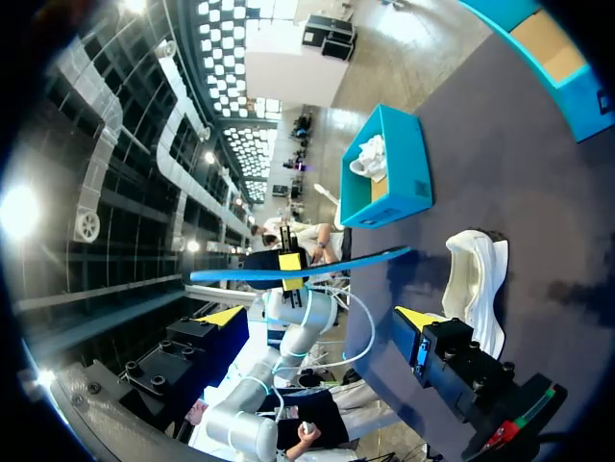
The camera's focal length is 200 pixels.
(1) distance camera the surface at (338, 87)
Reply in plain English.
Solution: From the viewpoint of this photo, the surface at (338, 87) is 467.6 centimetres away.
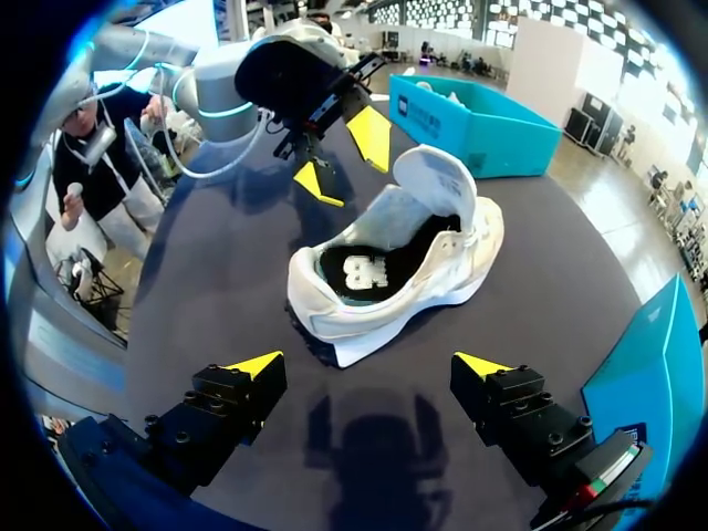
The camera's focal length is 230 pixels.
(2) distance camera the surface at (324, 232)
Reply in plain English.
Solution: From the viewpoint of this photo, the surface at (324, 232) is 32.3 centimetres away.
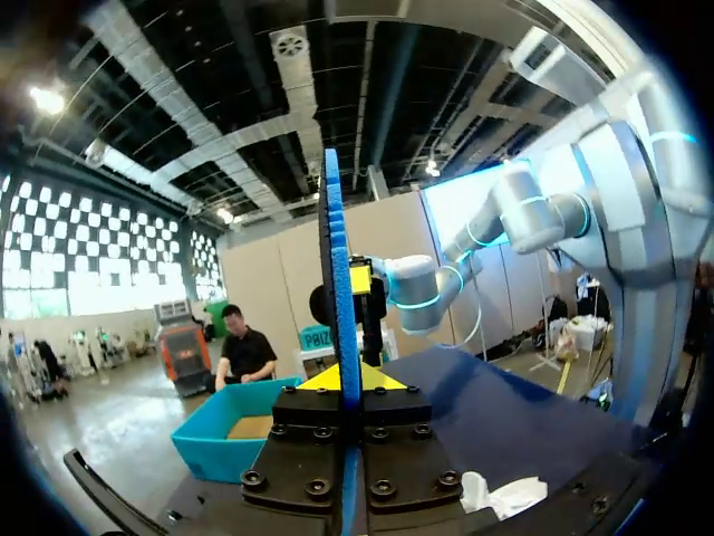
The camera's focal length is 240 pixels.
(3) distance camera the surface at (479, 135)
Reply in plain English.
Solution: From the viewpoint of this photo, the surface at (479, 135) is 493.0 centimetres away.
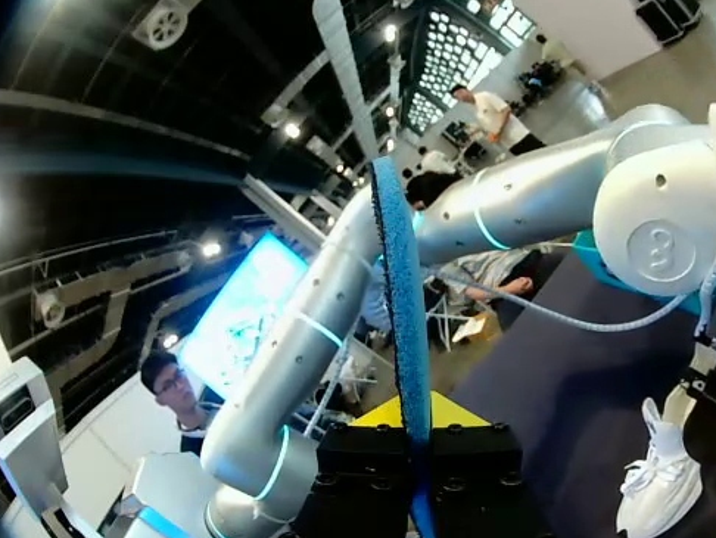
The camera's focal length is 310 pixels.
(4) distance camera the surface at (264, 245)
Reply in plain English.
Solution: From the viewpoint of this photo, the surface at (264, 245) is 191.8 centimetres away.
